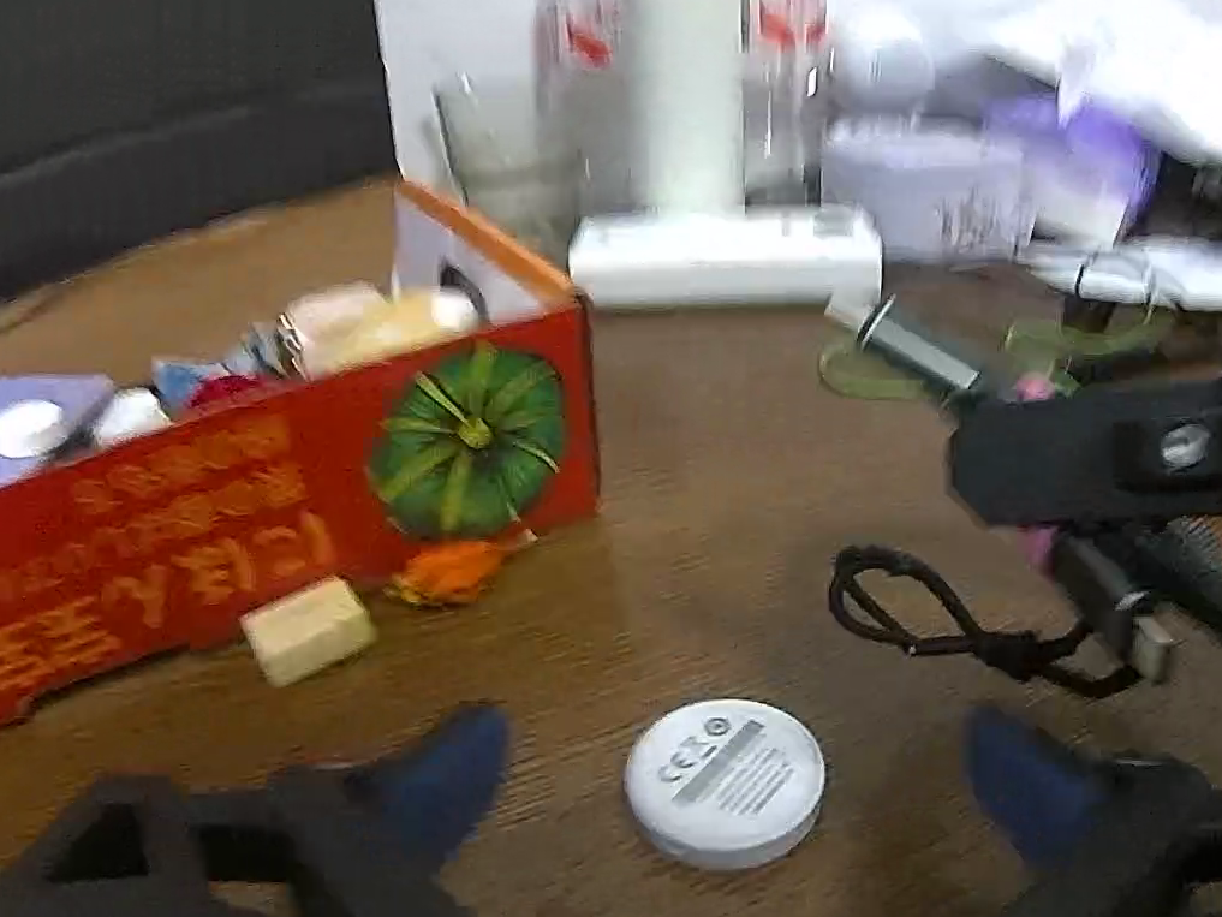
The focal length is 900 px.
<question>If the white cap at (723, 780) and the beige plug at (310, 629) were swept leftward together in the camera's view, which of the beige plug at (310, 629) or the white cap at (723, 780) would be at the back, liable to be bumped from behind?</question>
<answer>The white cap.</answer>
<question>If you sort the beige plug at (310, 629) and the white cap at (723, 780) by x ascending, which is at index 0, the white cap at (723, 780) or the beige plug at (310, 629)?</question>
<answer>The beige plug.</answer>
